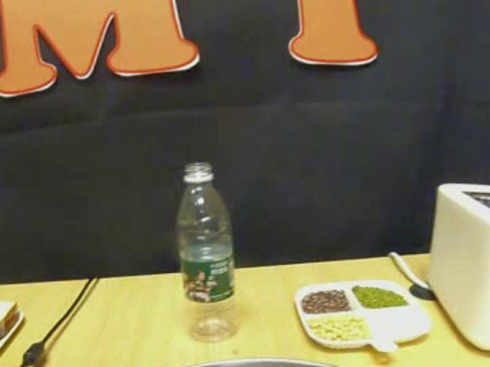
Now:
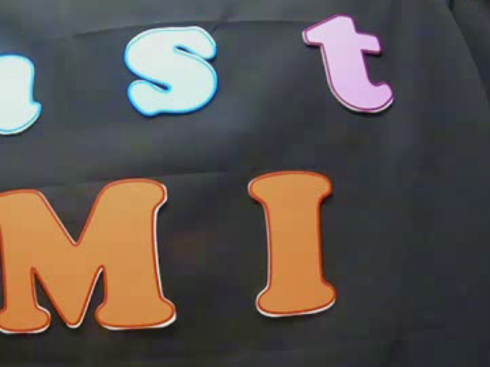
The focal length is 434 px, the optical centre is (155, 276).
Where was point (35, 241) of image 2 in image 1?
out of view
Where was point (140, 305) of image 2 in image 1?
[158, 46]
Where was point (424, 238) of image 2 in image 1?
[462, 18]
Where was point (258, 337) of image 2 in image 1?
[294, 88]
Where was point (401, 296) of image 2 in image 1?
[445, 70]
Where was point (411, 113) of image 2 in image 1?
out of view
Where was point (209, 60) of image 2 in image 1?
out of view
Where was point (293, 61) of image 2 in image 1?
out of view
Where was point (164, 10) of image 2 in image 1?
out of view
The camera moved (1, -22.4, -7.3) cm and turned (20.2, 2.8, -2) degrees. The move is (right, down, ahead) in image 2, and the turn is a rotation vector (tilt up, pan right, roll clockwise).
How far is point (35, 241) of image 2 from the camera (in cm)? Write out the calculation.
In image 1: out of view, so can't triangulate
Depth: about 80.9 cm
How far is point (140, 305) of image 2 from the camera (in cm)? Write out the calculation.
In image 1: (158, 46)
Lens distortion: too large to triangulate
Depth: about 80.2 cm
